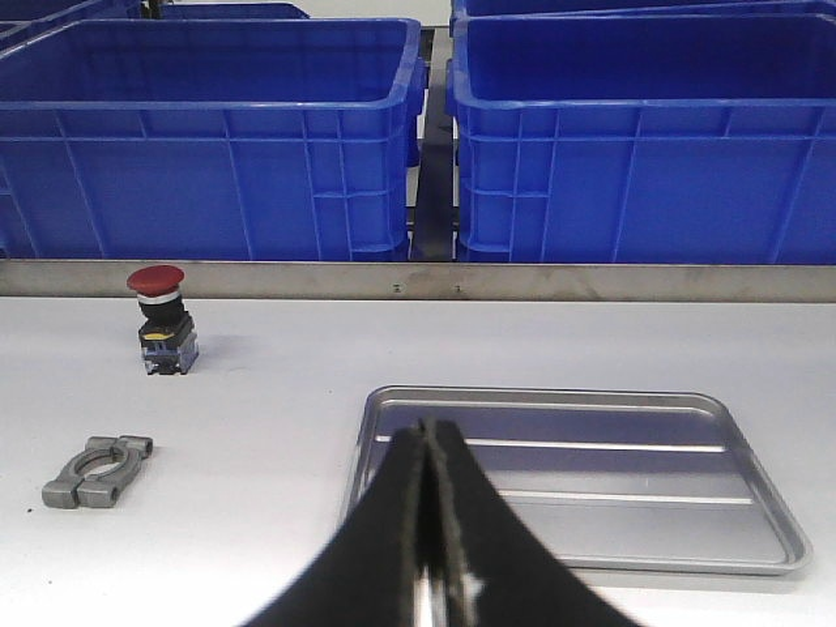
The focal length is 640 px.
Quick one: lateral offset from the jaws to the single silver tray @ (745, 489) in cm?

right by 18.2 cm

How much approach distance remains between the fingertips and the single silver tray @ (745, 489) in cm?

20.8 cm

